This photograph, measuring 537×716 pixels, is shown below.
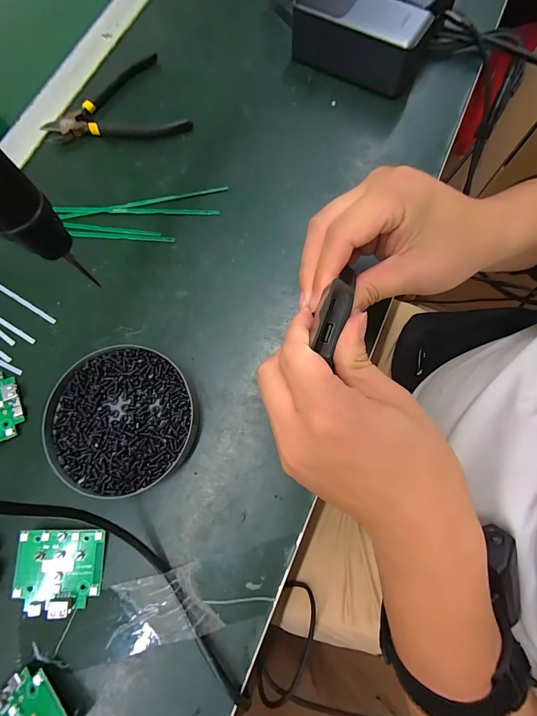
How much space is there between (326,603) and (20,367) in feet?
1.294

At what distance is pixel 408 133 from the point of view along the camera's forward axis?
1.112ft

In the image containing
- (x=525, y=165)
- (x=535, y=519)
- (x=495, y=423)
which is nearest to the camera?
(x=535, y=519)

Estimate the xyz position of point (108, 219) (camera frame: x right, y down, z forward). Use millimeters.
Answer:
(-155, -134, 324)

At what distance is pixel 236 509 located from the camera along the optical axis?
0.253m

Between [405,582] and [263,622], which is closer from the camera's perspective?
[405,582]

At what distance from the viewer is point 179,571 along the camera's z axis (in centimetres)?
24.1

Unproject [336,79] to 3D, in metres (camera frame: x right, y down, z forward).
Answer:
(0.073, -0.300, 0.359)

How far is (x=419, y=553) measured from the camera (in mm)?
168

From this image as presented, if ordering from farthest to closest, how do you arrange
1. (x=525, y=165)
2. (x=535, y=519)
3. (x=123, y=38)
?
(x=525, y=165) > (x=123, y=38) > (x=535, y=519)

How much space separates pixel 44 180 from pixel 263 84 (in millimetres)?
252

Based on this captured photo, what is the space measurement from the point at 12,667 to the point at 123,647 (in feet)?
0.245

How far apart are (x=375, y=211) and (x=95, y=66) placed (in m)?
0.417

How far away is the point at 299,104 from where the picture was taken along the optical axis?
0.357 metres

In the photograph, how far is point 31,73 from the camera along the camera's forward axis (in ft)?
2.366

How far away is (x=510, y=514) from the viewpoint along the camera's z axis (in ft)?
0.797

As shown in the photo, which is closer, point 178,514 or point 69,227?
point 178,514

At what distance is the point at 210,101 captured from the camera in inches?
14.14

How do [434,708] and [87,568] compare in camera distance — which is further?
[87,568]

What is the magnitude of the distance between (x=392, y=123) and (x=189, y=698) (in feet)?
1.702

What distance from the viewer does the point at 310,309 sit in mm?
213

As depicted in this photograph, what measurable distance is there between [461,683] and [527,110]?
2.355 feet

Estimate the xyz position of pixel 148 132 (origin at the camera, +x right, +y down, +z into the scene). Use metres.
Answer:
(-0.126, -0.237, 0.349)
